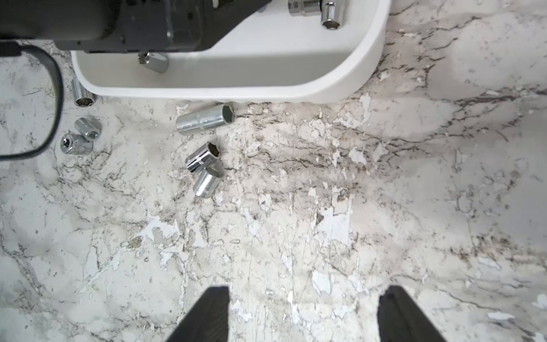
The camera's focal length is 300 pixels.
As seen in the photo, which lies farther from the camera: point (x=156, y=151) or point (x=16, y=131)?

point (x=16, y=131)

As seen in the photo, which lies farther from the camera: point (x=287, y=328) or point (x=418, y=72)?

point (x=287, y=328)

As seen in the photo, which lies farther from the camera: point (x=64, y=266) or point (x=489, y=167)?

point (x=64, y=266)

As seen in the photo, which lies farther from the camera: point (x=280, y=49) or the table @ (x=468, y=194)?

point (x=280, y=49)

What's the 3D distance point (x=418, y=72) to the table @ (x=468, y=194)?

3.0 inches

